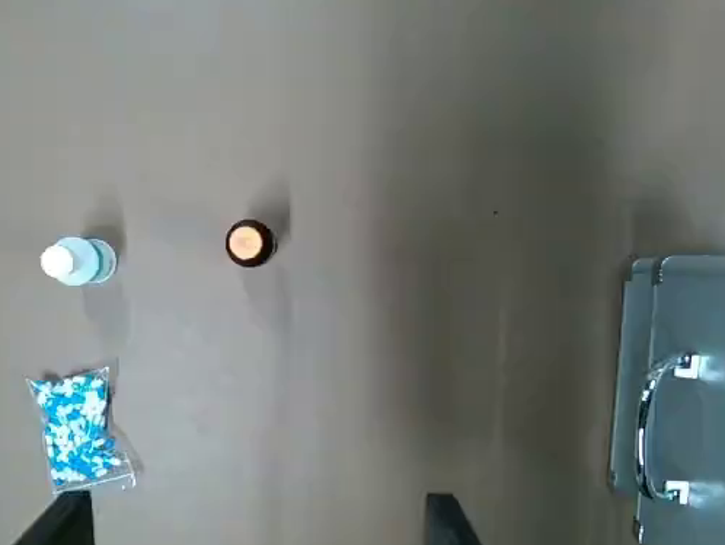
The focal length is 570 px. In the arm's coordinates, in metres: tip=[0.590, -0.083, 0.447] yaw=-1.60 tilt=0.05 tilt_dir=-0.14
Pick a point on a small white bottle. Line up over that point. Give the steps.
Small white bottle: pixel (74, 260)
Spot straight below the gripper: (289, 333)
Gap right in the picture ≈ -0.193 m
Gap up in the picture ≈ 0.075 m
Picture right, in the arm's axes = (cos(yaw), sin(yaw)) = (cos(-1.60), sin(-1.60)) = (-0.029, -1.000)
Picture up, in the arm's axes = (-sin(yaw), cos(yaw)) = (1.000, -0.029)
Move = gap right * picture right + gap up * picture up = -0.193 * (-0.029, -1.000) + 0.075 * (1.000, -0.029) = (0.081, 0.191) m
New position = tip + move = (0.590, -0.083) + (0.081, 0.191) = (0.671, 0.108) m
Distance to move = sqrt(0.081^2 + 0.191^2) = 0.207 m
Lined up before the move (within 0.02 m)? 0.207 >= 0.02, so no
